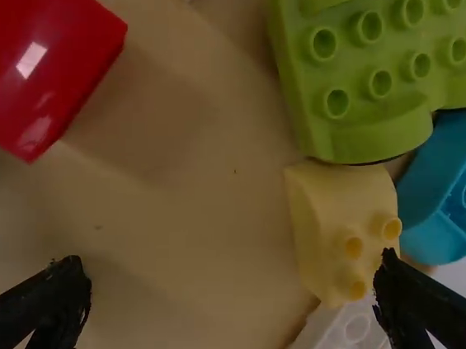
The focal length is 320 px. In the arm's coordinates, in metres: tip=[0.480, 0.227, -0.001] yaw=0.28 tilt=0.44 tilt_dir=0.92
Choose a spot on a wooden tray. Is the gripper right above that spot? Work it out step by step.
Wooden tray: pixel (180, 190)
Where the gripper would land: (210, 249)
Offset right in the picture ≈ -0.009 m
Offset up in the picture ≈ 0.022 m
Picture right, in the arm's axes = (cos(yaw), sin(yaw)) = (cos(0.28), sin(0.28)) = (0.961, 0.276)
Picture up, in the arm's axes = (-sin(yaw), cos(yaw)) = (-0.276, 0.961)
Move = offset right × picture right + offset up × picture up = -0.009 × (0.961, 0.276) + 0.022 × (-0.276, 0.961) = (-0.015, 0.019) m
New position = tip + move = (0.480, 0.227) + (-0.015, 0.019) = (0.465, 0.246) m
Length of the move = √((-0.015)² + 0.019²) = 0.024 m
Lined up (within 0.02 m)? 0.024 ≥ 0.02, so no
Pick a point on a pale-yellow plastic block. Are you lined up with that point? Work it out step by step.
Pale-yellow plastic block: pixel (318, 218)
Where the gripper would land: (210, 249)
Offset right in the picture ≈ 0.030 m
Offset up in the picture ≈ 0.014 m
Picture right, in the arm's axes = (cos(yaw), sin(yaw)) = (cos(0.28), sin(0.28)) = (0.961, 0.276)
Picture up, in the arm's axes = (-sin(yaw), cos(yaw)) = (-0.276, 0.961)
Move = offset right × picture right + offset up × picture up = 0.030 × (0.961, 0.276) + 0.014 × (-0.276, 0.961) = (0.025, 0.022) m
New position = tip + move = (0.480, 0.227) + (0.025, 0.022) = (0.505, 0.249) m
Length of the move = √(0.025² + 0.022²) = 0.033 m
Lined up (within 0.02 m)? 0.033 ≥ 0.02, so no
